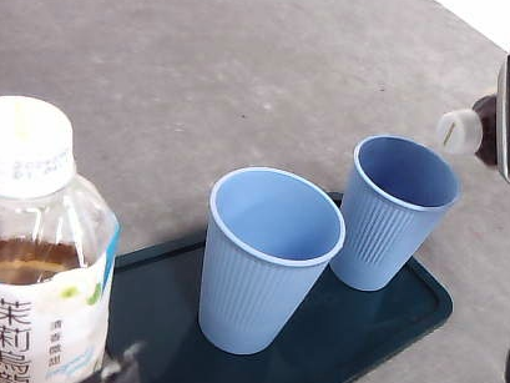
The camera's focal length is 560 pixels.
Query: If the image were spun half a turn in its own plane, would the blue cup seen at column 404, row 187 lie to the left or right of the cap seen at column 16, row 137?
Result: Left
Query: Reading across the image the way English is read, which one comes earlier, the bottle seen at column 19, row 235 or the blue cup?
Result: The bottle
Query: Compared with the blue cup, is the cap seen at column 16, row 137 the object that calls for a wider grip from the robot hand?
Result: No
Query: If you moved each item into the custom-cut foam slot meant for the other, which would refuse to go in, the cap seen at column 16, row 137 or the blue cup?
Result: The blue cup
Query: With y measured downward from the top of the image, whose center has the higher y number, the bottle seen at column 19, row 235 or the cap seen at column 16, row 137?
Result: The bottle
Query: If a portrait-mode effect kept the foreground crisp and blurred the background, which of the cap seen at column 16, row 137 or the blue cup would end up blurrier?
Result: The blue cup
